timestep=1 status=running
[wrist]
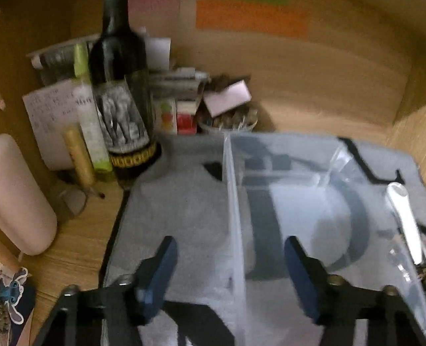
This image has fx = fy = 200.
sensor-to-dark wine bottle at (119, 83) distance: 18.2cm
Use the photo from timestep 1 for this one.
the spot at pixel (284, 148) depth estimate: 24.7cm
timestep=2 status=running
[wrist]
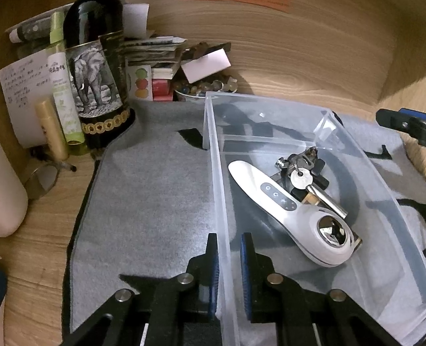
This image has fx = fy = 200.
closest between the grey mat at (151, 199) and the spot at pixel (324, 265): the spot at pixel (324, 265)
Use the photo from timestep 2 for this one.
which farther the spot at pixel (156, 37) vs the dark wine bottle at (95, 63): the spot at pixel (156, 37)
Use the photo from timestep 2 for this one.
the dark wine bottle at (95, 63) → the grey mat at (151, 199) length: 15.5cm
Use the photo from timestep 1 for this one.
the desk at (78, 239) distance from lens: 21.6cm
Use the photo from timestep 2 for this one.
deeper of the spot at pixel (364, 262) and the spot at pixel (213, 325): the spot at pixel (364, 262)
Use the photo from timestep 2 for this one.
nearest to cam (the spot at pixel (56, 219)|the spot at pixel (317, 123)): the spot at pixel (56, 219)
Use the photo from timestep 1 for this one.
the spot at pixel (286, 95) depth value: 38.3cm
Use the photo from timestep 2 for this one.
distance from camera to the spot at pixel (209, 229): 18.1cm
